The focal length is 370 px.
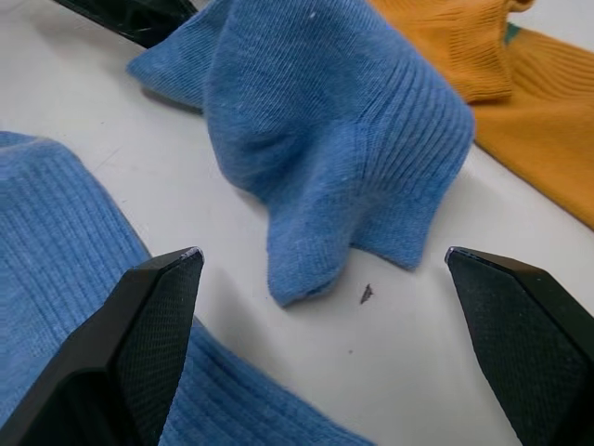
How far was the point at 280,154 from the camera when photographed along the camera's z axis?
12.0 cm

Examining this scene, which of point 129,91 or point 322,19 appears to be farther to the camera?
point 129,91

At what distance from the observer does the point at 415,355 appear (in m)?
0.106

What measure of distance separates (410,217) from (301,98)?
0.169ft

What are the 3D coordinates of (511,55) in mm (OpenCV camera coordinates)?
(96, -73, 160)

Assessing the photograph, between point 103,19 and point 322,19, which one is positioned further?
point 103,19

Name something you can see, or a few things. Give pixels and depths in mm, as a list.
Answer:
- crumpled sock (343, 138): 108 mm

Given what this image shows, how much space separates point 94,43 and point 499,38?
0.192 meters

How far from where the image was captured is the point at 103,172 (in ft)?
0.464

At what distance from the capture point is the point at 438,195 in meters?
0.115

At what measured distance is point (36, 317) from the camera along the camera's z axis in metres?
0.104

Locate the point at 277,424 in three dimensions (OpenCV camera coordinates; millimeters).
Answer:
(-5, 54, 96)

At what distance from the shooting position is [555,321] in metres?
0.062

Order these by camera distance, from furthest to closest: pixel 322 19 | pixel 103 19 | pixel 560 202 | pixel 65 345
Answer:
pixel 103 19, pixel 560 202, pixel 322 19, pixel 65 345

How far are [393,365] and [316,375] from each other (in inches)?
0.90

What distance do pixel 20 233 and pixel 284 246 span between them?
3.42 inches

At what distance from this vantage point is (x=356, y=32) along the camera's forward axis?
10.1cm

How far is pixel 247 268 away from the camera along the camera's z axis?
0.393ft
